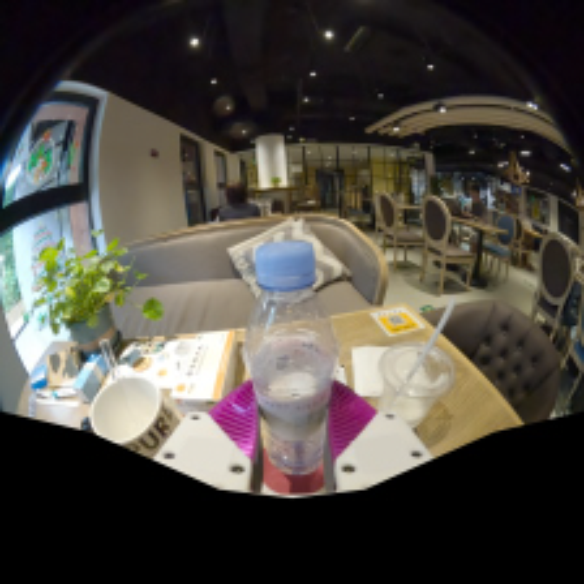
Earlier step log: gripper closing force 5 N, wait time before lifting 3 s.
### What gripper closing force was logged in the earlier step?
5 N

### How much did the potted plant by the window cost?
I can't tell the plant's price from the photo.

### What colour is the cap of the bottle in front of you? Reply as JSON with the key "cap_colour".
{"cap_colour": "blue"}

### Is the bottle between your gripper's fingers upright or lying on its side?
The bottle is upright.

### What distance separates the grey sofa seen at 196,267 from the camera?
About 1.336 m

